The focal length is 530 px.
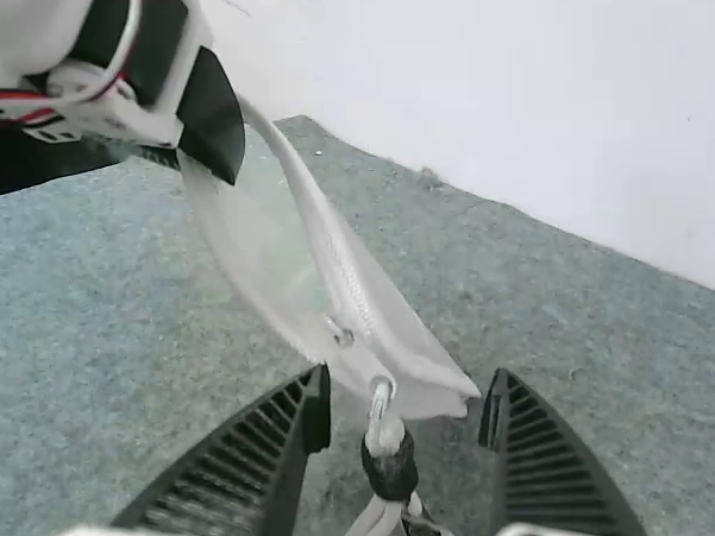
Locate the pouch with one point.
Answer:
(288, 253)

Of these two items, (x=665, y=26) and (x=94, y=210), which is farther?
(x=94, y=210)

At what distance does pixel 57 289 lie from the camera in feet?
1.264

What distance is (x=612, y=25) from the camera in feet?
1.307

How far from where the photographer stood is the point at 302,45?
2.179ft

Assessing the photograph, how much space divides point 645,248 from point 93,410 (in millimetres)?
419

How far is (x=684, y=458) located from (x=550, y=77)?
31.4 cm

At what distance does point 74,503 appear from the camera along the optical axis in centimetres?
26.3

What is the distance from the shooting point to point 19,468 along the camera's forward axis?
0.277m

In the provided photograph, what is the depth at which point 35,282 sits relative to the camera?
1.284 ft

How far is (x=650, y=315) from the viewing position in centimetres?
37.4

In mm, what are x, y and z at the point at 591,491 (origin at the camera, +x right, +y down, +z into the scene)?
(37, 36, 84)

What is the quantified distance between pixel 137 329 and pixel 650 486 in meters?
0.311

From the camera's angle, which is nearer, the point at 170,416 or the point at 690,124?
the point at 170,416

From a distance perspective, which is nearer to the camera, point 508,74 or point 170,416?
point 170,416

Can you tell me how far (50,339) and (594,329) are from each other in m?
0.355

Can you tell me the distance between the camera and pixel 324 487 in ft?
0.877

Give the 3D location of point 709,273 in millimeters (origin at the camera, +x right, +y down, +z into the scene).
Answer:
(271, 5, 406)
